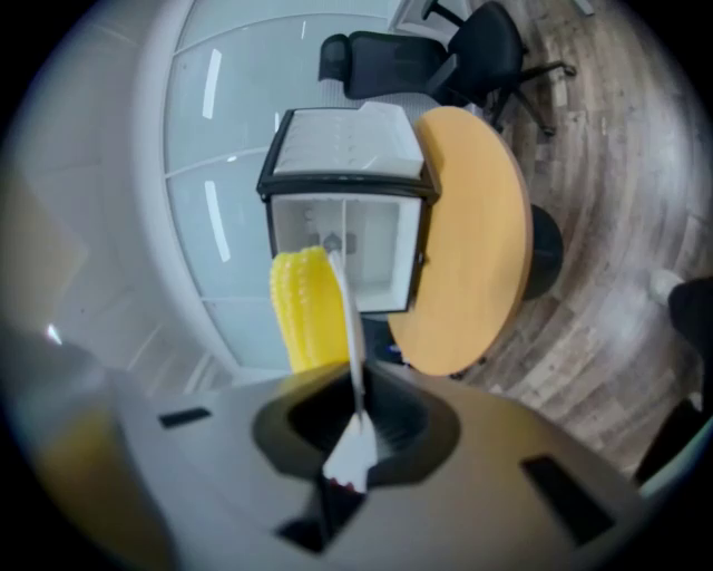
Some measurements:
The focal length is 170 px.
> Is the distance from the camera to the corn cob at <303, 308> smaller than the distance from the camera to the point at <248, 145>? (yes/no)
yes
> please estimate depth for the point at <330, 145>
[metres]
It's roughly 0.389 metres from the lens.
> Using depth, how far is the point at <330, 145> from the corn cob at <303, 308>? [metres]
They're about 0.488 metres apart.
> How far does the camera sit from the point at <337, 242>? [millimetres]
Roughly 660 millimetres from the viewpoint.
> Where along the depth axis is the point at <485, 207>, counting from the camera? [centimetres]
Maybe 26.6 centimetres.
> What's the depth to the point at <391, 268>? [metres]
Somewhere near 0.721 metres.
